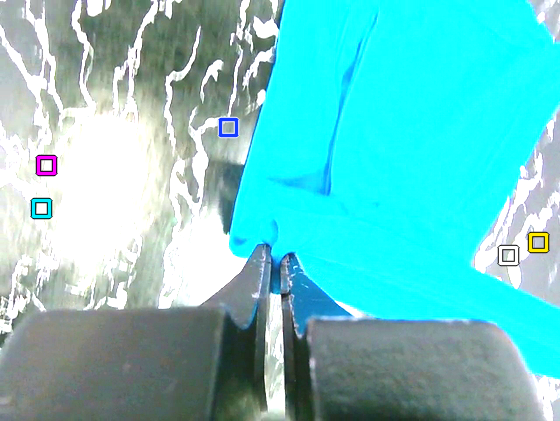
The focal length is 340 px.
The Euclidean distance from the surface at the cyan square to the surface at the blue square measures 144 millimetres.
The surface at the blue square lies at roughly 255 millimetres from the camera.
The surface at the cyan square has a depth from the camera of 237 millimetres.
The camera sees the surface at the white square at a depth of 343 millimetres.
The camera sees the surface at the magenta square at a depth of 232 millimetres.
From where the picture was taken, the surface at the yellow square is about 348 millimetres away.
